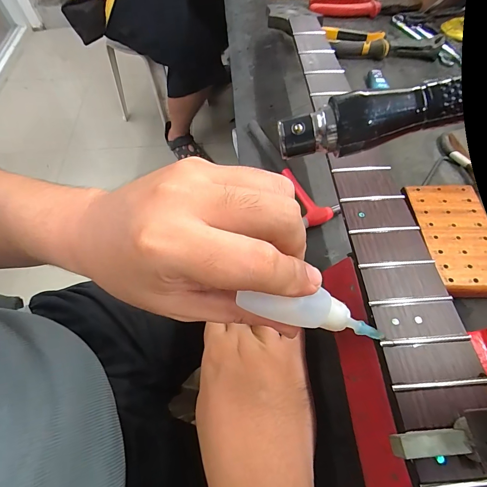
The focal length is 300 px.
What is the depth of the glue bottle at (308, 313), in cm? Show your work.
Edge pixels: (237, 305), (373, 327)
Real span across the view ≈ 7.5 cm
Span in pixels = √((373 - 237)² + (327 - 305)²) = 138 px
Depth = focal length × real span / span in pixels = 300 × 7.5 / 138 = 16.3 cm
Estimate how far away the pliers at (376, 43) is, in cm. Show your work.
Edge pixels: (327, 40), (441, 48)
Real span across the view ≈ 18.4 cm
Span in pixels = √((441 - 327)² + (48 - 40)²) = 114 px
Depth = focal length × real span / span in pixels = 300 × 18.4 / 114 = 48.4 cm
